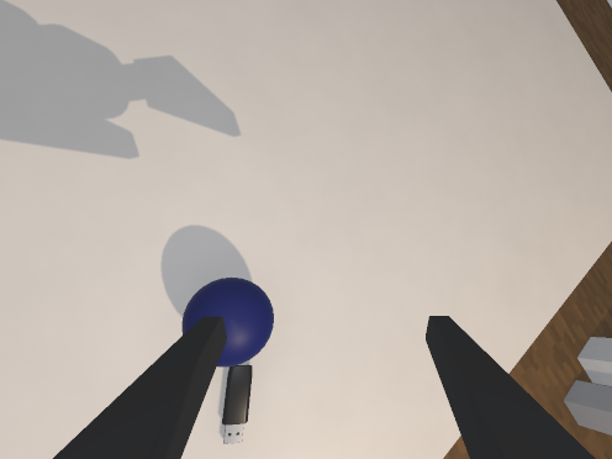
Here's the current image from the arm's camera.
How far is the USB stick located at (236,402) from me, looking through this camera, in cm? 20
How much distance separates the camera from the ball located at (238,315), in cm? 17
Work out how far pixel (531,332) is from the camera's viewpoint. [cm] 30
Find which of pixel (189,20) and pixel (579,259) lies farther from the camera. pixel (579,259)
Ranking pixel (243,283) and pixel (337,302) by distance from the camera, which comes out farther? pixel (337,302)
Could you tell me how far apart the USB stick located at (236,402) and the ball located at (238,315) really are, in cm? 8
